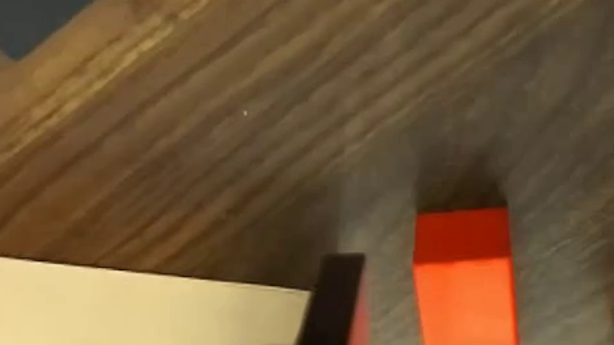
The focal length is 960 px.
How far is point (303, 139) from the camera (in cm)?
28.9
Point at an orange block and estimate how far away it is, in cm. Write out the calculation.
Pixel: (463, 241)
Edges: (420, 316), (515, 309)
Apparent size = √((515 - 420)² + (316 - 309)²) = 95 px
Actual size ≈ 2.8 cm
Distance = focal length · actual size / apparent size = 960 · 2.8 / 95 = 28.3 cm
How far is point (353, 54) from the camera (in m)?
0.276
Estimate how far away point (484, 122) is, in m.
0.287
